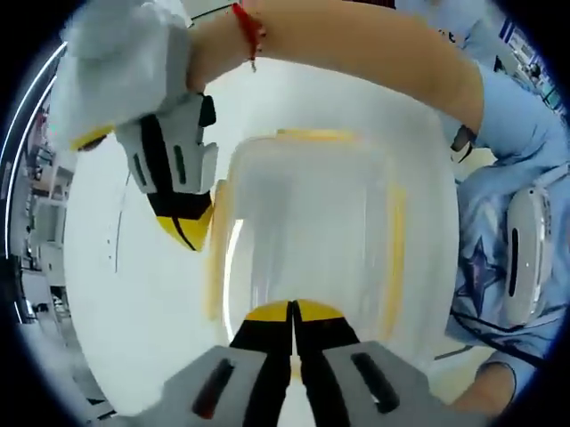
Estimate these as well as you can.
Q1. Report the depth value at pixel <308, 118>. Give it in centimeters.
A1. 22.9 centimeters

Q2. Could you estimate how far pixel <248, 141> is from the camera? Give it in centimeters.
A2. 23.5 centimeters

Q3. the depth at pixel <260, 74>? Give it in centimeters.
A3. 26.1 centimeters

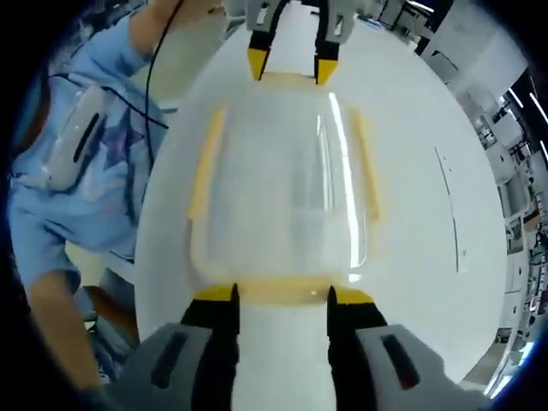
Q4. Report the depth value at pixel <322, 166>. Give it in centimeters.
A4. 24.0 centimeters

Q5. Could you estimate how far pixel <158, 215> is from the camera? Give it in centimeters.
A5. 20.0 centimeters

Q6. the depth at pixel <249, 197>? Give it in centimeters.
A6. 20.4 centimeters

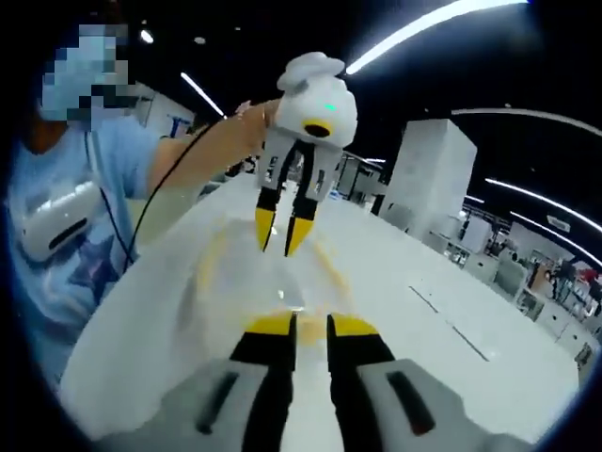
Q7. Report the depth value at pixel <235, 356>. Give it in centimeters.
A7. 6.3 centimeters

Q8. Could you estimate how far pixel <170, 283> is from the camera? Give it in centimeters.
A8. 20.8 centimeters

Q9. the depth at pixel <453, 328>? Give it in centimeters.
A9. 28.8 centimeters

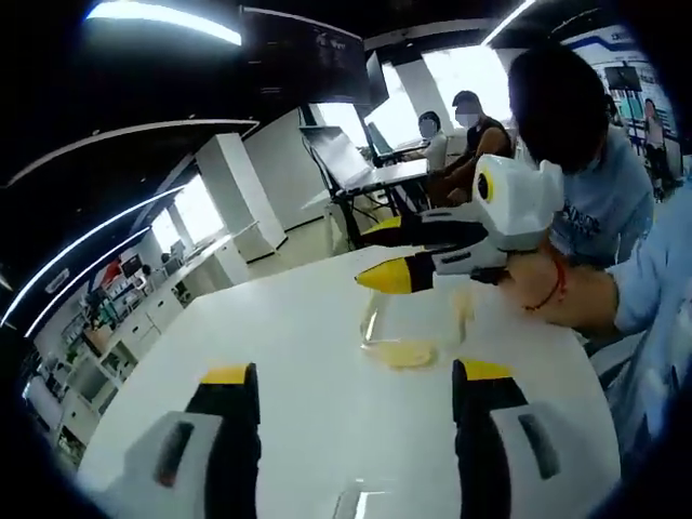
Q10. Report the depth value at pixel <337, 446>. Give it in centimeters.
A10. 18.1 centimeters

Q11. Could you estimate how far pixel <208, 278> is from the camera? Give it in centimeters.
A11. 273.5 centimeters

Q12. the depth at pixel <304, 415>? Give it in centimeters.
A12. 23.0 centimeters

